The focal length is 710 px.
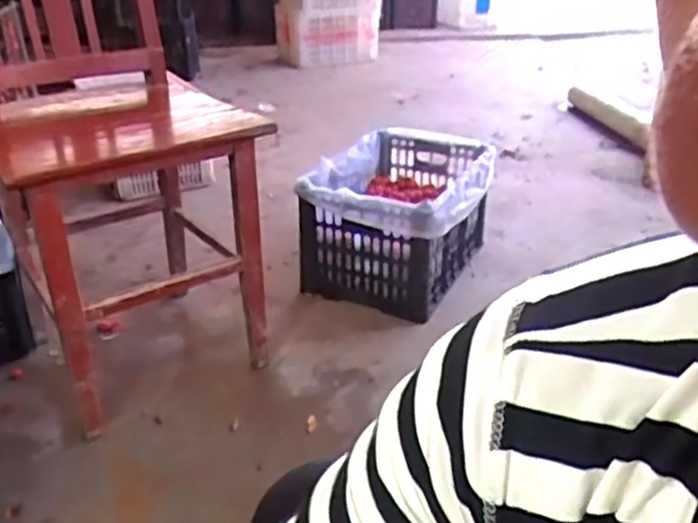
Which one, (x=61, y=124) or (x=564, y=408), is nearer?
(x=564, y=408)

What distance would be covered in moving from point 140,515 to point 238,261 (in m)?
0.48

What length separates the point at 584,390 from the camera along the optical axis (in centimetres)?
22.7

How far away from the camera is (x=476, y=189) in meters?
1.70

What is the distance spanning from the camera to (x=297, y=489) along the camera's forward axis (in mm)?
558

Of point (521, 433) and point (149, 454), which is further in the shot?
point (149, 454)

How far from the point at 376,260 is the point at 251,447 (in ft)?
1.76

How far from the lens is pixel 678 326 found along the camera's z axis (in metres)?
0.22

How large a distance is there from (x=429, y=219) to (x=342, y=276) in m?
0.28

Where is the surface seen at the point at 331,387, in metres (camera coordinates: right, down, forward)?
(-0.035, 0.256, 1.430)

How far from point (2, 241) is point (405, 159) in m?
1.04

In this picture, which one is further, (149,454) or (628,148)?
(628,148)

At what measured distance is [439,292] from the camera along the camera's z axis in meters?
1.73

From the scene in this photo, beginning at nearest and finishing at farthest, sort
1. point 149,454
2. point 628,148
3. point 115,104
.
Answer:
point 149,454 < point 115,104 < point 628,148

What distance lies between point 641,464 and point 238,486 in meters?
1.07

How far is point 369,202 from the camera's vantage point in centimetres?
154.9

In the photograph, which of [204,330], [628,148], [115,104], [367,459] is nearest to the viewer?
[367,459]

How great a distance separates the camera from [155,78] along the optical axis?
4.845 ft

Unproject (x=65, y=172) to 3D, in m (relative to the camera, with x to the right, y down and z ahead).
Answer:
(-0.426, -0.133, 1.059)

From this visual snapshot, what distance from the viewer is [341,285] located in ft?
5.55

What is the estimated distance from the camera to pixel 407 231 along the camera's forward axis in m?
1.50

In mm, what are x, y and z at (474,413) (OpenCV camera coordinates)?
(43, 53, 245)

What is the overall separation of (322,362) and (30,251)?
2.073 ft
